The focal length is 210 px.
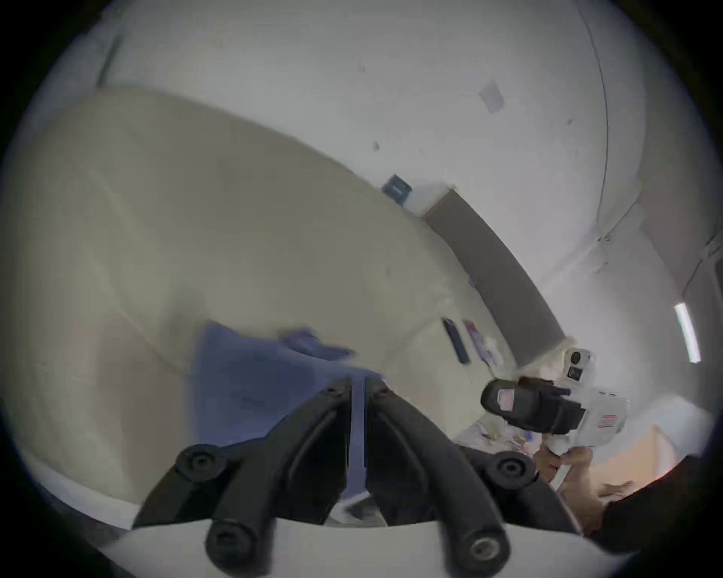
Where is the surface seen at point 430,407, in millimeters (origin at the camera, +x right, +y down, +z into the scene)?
(133, 227, 359)

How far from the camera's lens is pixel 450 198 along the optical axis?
127.5cm

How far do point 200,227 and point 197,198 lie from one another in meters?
0.077

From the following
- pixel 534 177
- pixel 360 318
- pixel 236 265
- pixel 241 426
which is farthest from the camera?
pixel 534 177

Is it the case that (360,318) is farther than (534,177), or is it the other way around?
(534,177)

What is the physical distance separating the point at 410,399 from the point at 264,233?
38.4 centimetres

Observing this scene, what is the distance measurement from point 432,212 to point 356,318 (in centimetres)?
124.7

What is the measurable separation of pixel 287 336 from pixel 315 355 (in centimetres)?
4.2

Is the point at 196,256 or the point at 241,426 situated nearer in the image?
the point at 241,426

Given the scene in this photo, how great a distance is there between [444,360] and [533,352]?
64.2 centimetres

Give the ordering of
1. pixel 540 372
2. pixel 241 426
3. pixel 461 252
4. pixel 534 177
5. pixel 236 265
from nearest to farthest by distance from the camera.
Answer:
pixel 241 426 → pixel 236 265 → pixel 540 372 → pixel 461 252 → pixel 534 177

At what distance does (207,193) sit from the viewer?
0.288m

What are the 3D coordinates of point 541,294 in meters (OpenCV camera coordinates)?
(0.849, 0.023, 0.779)

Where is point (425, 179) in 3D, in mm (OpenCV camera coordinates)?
(418, -731, 1251)

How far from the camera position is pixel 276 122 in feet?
2.444

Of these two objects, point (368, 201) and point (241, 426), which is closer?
point (241, 426)

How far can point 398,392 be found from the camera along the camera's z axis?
0.330 meters

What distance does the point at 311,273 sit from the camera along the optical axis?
1.178ft

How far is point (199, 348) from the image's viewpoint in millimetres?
172

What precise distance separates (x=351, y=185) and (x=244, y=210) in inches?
24.40

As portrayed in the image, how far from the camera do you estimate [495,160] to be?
1198 millimetres

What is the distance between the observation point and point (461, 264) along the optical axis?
1.102 metres

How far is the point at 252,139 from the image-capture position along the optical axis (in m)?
0.534
